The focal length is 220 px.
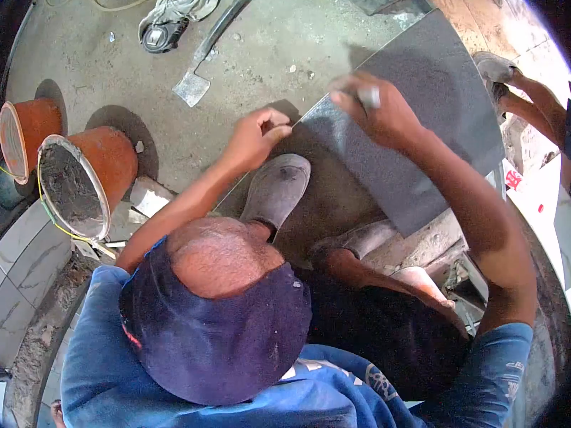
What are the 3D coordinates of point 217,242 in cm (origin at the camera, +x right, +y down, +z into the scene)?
(-4.5, 1.9, 14.1)

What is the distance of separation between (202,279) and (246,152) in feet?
0.752

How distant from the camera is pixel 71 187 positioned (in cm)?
38.9

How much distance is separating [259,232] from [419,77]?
0.463 metres

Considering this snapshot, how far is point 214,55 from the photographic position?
327mm

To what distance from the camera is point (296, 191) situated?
45.4 centimetres

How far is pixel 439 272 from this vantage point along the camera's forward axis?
0.672 metres

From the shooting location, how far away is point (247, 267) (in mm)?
133

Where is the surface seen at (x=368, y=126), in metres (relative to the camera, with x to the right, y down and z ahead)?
(0.103, -0.107, 0.241)

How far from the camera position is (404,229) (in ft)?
1.623

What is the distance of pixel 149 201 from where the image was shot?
0.493 meters

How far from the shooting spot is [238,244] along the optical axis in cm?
15.0

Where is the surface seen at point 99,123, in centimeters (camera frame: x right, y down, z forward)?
(-49.8, -25.4, 39.5)

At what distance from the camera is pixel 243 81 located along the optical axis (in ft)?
1.196

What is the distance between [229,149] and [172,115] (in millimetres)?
227
